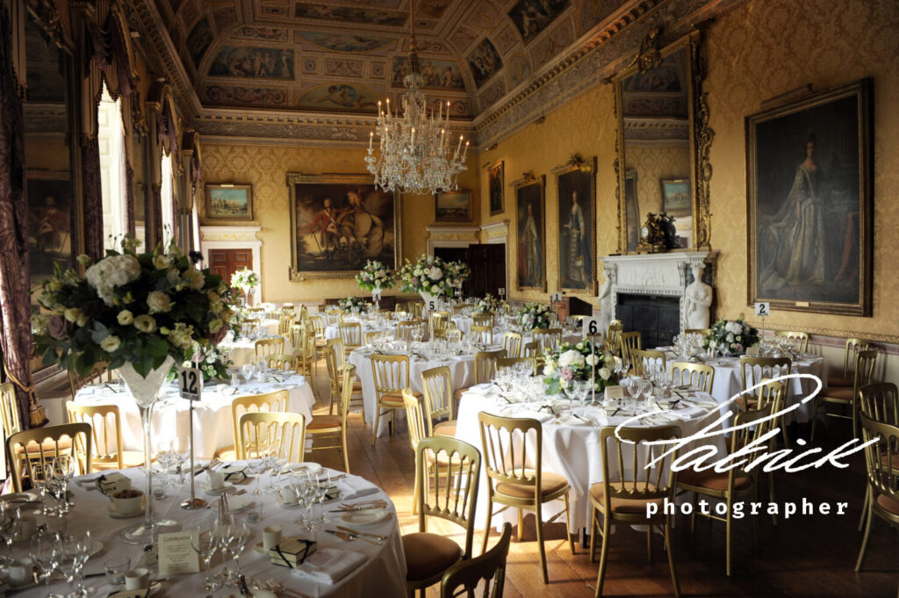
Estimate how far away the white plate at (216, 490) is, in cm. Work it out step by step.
Endpoints: (203, 493), (236, 489)
Physical size ≈ 15.6 cm
Apparent size = √((236 − 203)² + (493 − 489)²) = 33 px
Focal length ≈ 600 px
Distance = focal length × physical size ÷ apparent size = 600 × 15.6 ÷ 33 = 283.6 cm
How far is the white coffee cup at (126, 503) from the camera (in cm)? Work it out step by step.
Endpoints: (109, 503), (144, 503)
Physical size ≈ 15.0 cm
Apparent size = 144 − 109 = 35 px
Distance = focal length × physical size ÷ apparent size = 600 × 15.0 ÷ 35 = 257.1 cm
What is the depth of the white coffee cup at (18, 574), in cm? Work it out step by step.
Endpoints: (5, 571), (34, 571)
Physical size ≈ 9.5 cm
Apparent size = 34 − 5 = 29 px
Distance = focal length × physical size ÷ apparent size = 600 × 9.5 ÷ 29 = 196.6 cm
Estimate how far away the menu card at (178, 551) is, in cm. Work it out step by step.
Endpoints: (178, 531), (178, 575)
Physical size ≈ 14.8 cm
Apparent size = 575 − 531 = 44 px
Distance = focal length × physical size ÷ apparent size = 600 × 14.8 ÷ 44 = 201.8 cm
